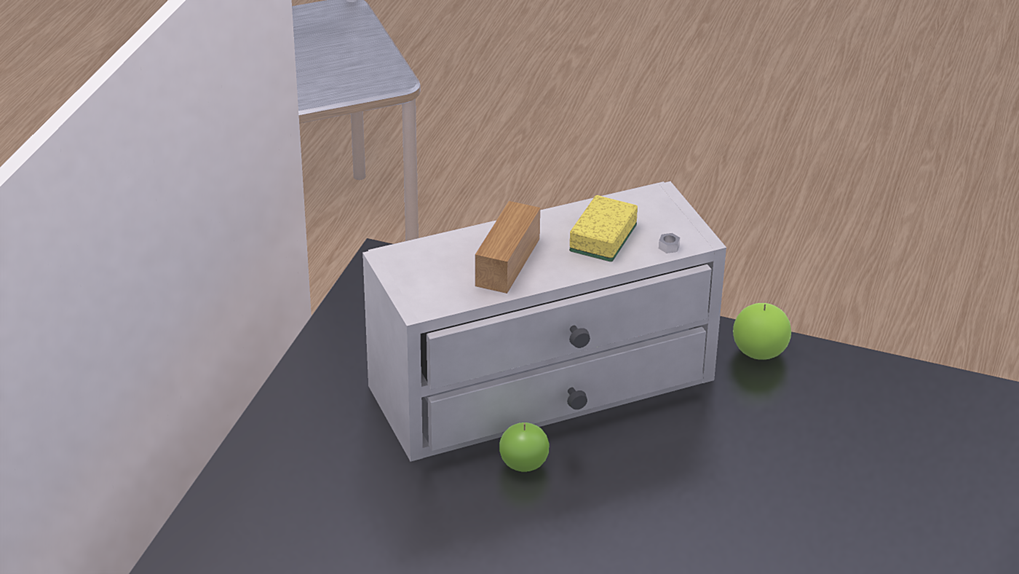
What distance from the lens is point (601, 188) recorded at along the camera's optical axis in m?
4.587

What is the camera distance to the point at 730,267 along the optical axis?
435.0 cm

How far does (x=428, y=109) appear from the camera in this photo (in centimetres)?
484.7

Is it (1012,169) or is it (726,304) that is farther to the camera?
(1012,169)

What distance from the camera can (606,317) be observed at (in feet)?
8.739

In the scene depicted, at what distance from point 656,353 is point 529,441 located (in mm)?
229

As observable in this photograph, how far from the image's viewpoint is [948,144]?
15.572 feet

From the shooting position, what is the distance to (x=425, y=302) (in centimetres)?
259.1

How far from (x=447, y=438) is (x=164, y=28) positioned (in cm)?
64.9

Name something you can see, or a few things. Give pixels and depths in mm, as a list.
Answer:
- nut (669,242): 2677 mm

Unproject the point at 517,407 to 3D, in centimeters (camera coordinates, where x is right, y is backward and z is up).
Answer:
(1.1, -269.5, -16.1)

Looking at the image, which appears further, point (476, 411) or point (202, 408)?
point (202, 408)

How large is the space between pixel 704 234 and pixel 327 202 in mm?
1938

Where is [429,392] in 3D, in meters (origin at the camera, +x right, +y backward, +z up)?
(-0.104, -2.633, -0.137)

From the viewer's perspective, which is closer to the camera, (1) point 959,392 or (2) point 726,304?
(1) point 959,392

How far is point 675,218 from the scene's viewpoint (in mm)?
2747

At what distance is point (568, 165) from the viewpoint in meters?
4.660

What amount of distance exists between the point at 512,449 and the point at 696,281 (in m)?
0.333
